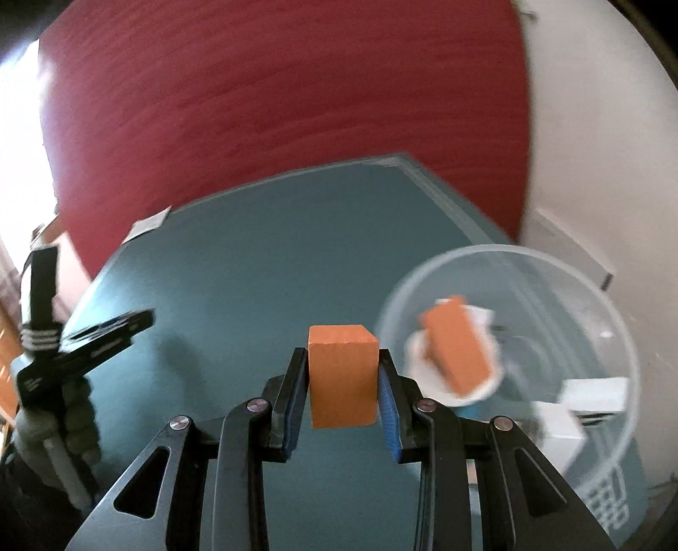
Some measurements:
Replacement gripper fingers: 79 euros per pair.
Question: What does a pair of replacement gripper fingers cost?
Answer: 79 euros

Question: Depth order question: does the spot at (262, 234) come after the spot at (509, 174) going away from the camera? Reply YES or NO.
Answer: NO

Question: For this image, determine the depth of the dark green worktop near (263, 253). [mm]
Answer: approximately 314 mm

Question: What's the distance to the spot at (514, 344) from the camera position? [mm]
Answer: approximately 161 mm

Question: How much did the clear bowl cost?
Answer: I can't tell the bowl's price from a photo.

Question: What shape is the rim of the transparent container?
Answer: Round

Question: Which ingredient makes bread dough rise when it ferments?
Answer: Yeast

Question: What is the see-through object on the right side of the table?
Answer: A clear bowl

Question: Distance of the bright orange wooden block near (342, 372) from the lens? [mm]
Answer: approximately 96 mm

